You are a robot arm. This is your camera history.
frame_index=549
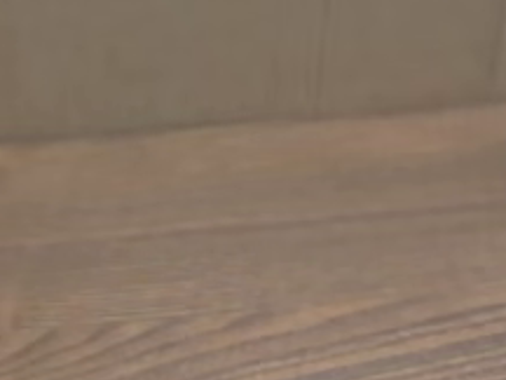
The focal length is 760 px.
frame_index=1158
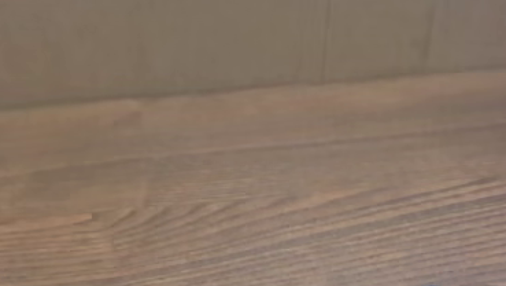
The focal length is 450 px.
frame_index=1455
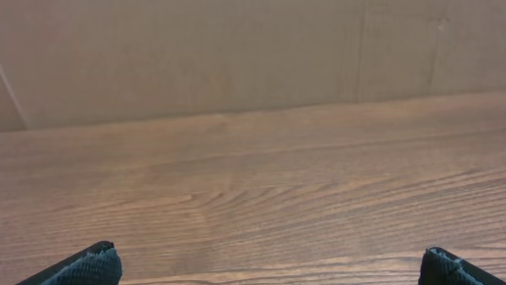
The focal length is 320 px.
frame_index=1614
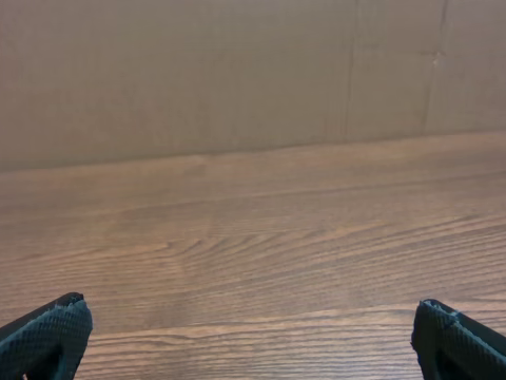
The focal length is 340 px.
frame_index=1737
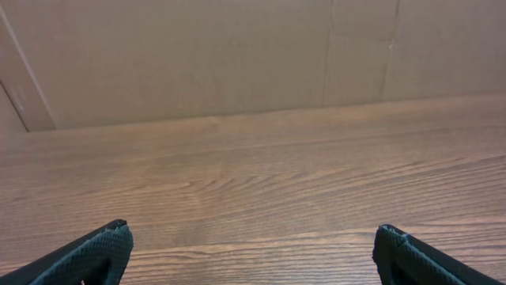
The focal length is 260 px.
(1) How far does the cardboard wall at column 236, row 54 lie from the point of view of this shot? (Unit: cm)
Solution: 55.3 centimeters
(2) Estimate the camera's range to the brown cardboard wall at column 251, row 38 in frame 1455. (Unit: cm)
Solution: 55.6 centimeters
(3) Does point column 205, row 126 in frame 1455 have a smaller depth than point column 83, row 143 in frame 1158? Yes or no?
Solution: no
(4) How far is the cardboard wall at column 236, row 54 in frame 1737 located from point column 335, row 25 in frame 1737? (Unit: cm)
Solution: 21.7 centimeters
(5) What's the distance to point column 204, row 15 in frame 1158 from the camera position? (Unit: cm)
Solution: 56.6 centimeters
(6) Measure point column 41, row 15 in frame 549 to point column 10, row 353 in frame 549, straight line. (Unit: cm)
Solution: 28.9 centimeters
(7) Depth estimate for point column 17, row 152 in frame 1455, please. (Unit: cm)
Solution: 54.6 centimeters
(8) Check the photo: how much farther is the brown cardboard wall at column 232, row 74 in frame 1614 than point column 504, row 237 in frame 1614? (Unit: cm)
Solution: 18.5 centimeters
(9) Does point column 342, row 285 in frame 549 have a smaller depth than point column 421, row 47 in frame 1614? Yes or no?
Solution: yes
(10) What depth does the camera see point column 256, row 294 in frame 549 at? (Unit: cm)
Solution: 42.1 centimeters
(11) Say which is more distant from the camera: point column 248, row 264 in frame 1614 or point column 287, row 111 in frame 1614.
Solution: point column 287, row 111 in frame 1614
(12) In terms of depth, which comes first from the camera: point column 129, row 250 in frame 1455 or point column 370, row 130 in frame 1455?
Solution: point column 129, row 250 in frame 1455
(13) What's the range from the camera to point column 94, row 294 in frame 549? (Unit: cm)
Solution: 41.3 centimeters
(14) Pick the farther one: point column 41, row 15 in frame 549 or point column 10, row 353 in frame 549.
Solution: point column 41, row 15 in frame 549
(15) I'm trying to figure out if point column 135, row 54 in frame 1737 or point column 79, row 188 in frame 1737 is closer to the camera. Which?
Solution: point column 79, row 188 in frame 1737
